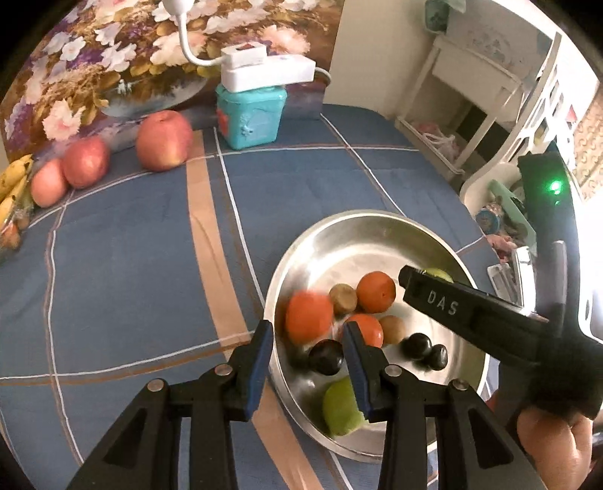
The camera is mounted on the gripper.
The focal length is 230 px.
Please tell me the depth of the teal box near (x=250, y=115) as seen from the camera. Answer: Approximately 0.237 metres.
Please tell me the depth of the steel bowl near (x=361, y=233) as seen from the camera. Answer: Approximately 0.227 metres.
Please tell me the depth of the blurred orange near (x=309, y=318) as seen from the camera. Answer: Approximately 0.156 metres.
